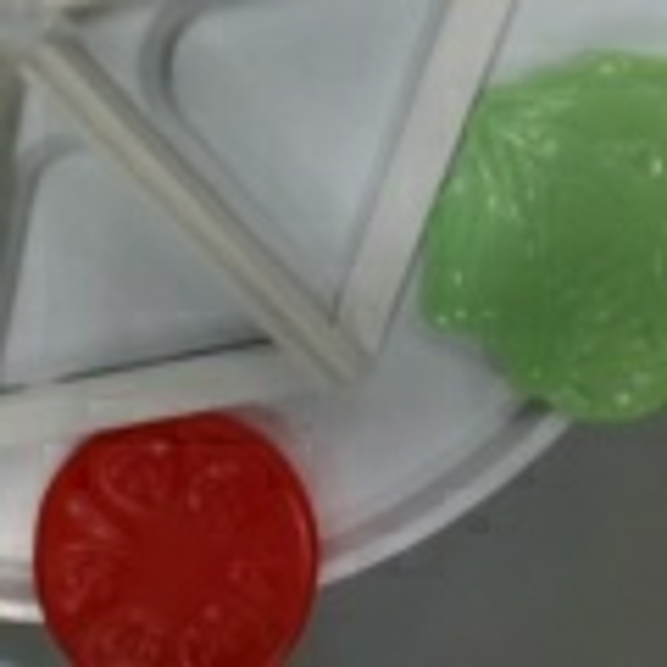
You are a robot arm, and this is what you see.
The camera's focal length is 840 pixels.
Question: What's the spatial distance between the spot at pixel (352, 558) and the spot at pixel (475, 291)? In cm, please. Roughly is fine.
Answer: 7 cm.

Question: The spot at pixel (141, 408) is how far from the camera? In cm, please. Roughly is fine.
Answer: 18 cm.

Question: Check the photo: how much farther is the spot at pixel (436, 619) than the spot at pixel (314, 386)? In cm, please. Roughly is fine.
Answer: 4 cm.

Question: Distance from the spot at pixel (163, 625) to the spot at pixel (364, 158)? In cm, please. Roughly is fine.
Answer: 11 cm.

